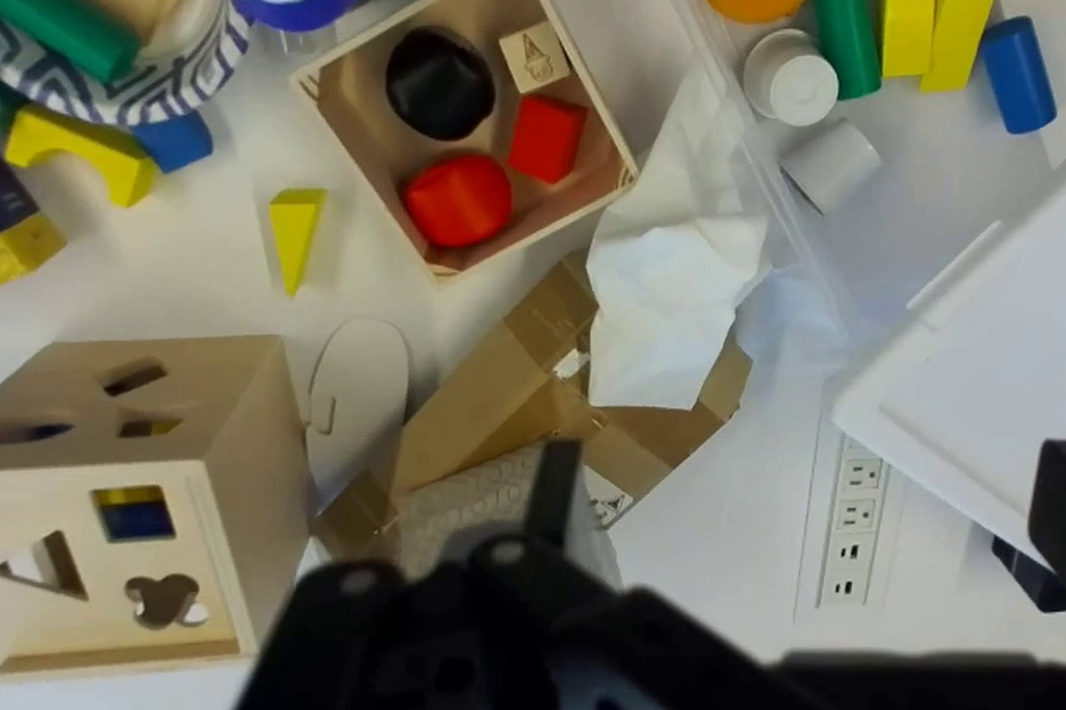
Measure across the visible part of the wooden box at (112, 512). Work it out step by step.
Physical span ≈ 19.1 cm
Edges: (103, 342), (122, 667)
Span in the image = √((122 - 103)² + (667 - 342)²) = 326 px
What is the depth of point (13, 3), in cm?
38.7
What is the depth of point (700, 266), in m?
0.473
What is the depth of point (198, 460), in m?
0.403
